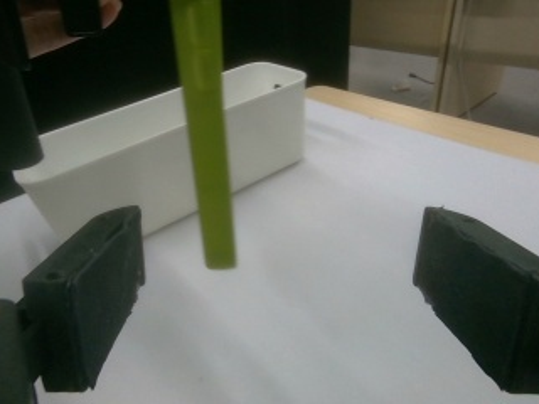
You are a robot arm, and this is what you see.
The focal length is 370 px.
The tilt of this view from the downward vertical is 53°.
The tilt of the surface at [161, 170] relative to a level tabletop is 89°.
